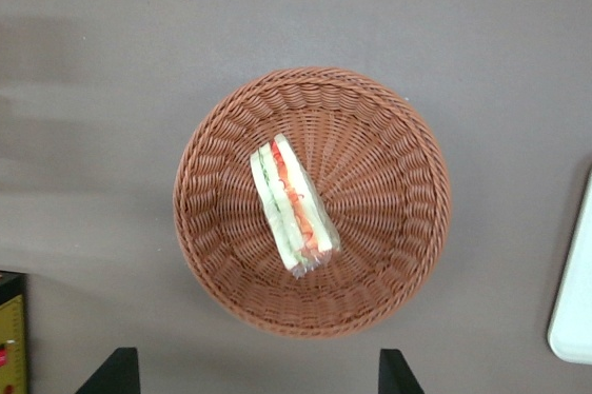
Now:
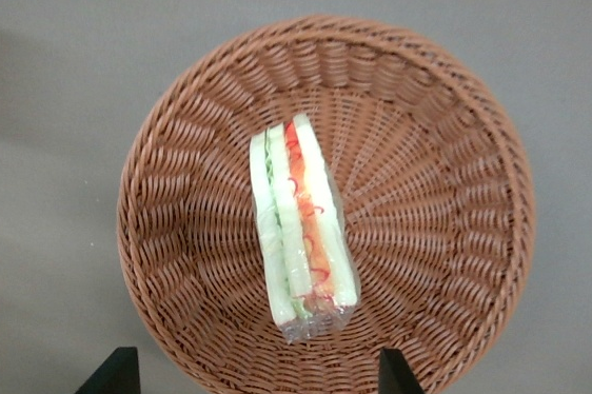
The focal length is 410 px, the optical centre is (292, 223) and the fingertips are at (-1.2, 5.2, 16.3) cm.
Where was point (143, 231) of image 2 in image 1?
[194, 232]
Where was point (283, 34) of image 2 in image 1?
[256, 88]
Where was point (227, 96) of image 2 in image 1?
[228, 133]
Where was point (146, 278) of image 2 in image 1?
[203, 263]
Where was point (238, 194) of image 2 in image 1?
[249, 195]
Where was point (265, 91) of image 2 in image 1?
[252, 122]
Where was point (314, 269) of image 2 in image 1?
[304, 233]
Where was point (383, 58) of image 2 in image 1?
[323, 87]
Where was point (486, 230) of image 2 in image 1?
[420, 183]
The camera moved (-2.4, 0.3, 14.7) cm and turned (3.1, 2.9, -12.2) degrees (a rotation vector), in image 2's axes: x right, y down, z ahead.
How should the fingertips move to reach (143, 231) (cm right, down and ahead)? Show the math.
Match in image 1: (194, 232)
Lens distortion: small
With the camera's turn undone = (194, 232) rotated by (-3.1, -2.9, 12.2) degrees = (170, 231)
Parallax in x = 170 - 143 = 27 px
Pixels from centre = 170 - 292 = -122 px
Depth = (focal length * move right - pixels from centre * move ahead) / parallax = (410 * (-2.4) - (-122) * 14.7) / 27 = (-984 - (-1793.4)) / 27 = 809.4 / 27 = 30.0 cm
Right of the camera = (x - centre x) * depth / focal length = (143 - 292) * 30.0 / 410 = -10.9 cm
Down from the camera = (y - centre y) * depth / focal length = (231 - 223) * 30.0 / 410 = 0.6 cm
From the fingertips = (right, down, depth) - fingertips = (-10.9, 0.6, 30.0) - (-1.2, 5.2, 16.3) = (-9.7, -4.6, 13.7) cm
Between the fingers? no
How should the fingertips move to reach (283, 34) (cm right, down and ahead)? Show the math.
Match in image 1: (256, 88)
Lens distortion: small
With the camera's turn undone = (256, 88) rotated by (-3.1, -2.9, 12.2) degrees = (263, 105)
Parallax in y = 105 - 34 = 71 px
Pixels from centre = 105 - 223 = -118 px
Depth = (focal length * move down - pixels from centre * move ahead) / parallax = (410 * 0.3 - (-118) * 14.7) / 71 = (123 - (-1734.6)) / 71 = 1857.6 / 71 = 26.2 cm
Right of the camera = (x - centre x) * depth / focal length = (283 - 292) * 26.2 / 410 = -0.6 cm
Down from the camera = (y - centre y) * depth / focal length = (34 - 223) * 26.2 / 410 = -12.1 cm
From the fingertips = (right, down, depth) - fingertips = (-0.6, -12.1, 26.2) - (-1.2, 5.2, 16.3) = (0.6, -17.3, 9.9) cm
Between the fingers? no
